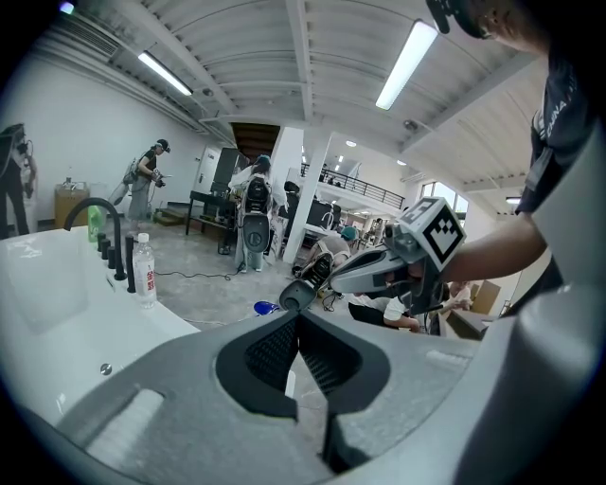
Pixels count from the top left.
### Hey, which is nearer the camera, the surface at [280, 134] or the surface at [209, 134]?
the surface at [280, 134]

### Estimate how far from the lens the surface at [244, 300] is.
roughly 1.37 m

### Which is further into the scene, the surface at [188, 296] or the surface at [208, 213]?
the surface at [208, 213]

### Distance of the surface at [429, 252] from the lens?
roughly 0.13 m

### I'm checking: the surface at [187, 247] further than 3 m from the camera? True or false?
false

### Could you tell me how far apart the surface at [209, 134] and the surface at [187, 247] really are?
roughly 3.62 m

